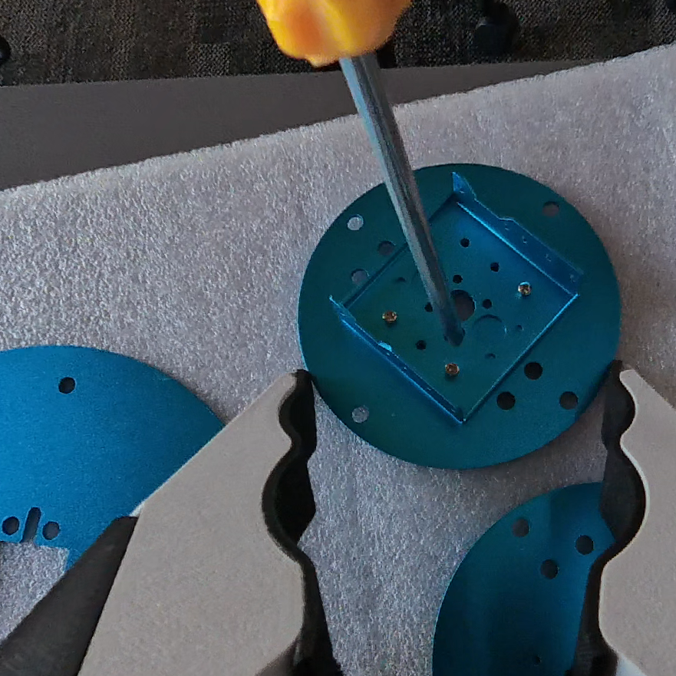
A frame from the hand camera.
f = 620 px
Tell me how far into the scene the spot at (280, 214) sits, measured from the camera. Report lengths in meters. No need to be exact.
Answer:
Approximately 0.18 meters
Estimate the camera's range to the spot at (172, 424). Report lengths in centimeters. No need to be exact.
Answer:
Approximately 16 centimeters
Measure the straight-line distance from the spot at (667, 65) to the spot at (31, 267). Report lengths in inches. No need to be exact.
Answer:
Approximately 7 inches
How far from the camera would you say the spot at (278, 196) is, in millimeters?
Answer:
Approximately 180 millimeters
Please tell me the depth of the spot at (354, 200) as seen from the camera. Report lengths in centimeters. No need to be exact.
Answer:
Approximately 17 centimeters
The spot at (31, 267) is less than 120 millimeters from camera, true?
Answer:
No
